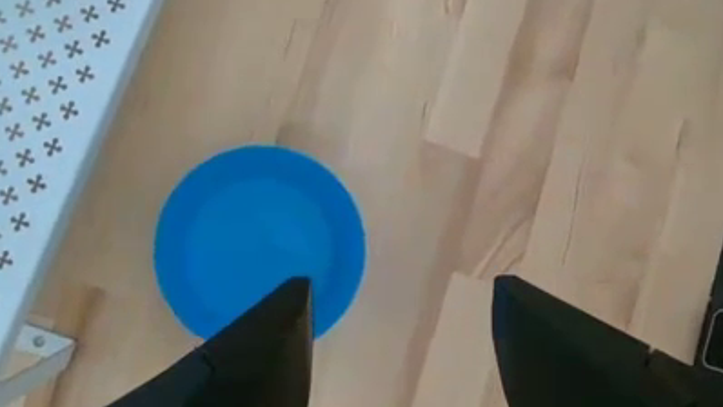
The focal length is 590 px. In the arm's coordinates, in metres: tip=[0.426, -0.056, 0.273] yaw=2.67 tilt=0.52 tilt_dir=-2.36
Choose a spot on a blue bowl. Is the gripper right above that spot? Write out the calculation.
Blue bowl: pixel (262, 226)
Spot straight below the gripper: (296, 294)
Offset right in the image ≈ -0.023 m
Offset up in the image ≈ 0.043 m
Image right, in the arm's axes = (cos(yaw), sin(yaw)) = (cos(2.67), sin(2.67)) = (-0.891, 0.454)
Image up, in the arm's axes = (-sin(yaw), cos(yaw)) = (-0.454, -0.891)
Move = offset right × image right + offset up × image up = -0.023 × (-0.891, 0.454) + 0.043 × (-0.454, -0.891) = (0.001, -0.049) m
New position = tip + move = (0.426, -0.056) + (0.001, -0.049) = (0.427, -0.105) m
Distance to move = √(0.001² + (-0.049)²) = 0.049 m
Lined up (within 0.02 m)? 0.049 ≥ 0.02, so no
